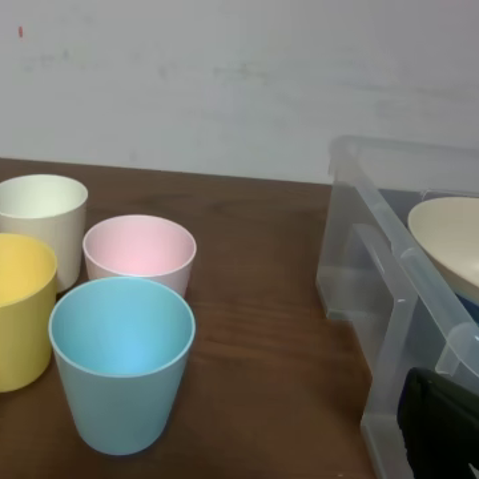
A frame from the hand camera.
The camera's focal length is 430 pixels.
Right now, the pink cup at [136, 245] is 24.4 cm from the gripper tips.
The distance from the camera to the blue cup at [121, 321] comes out to 27.3 cm.
The side offset from the fingertips to the blue cup at [121, 321] works out to 4.0 cm to the left.
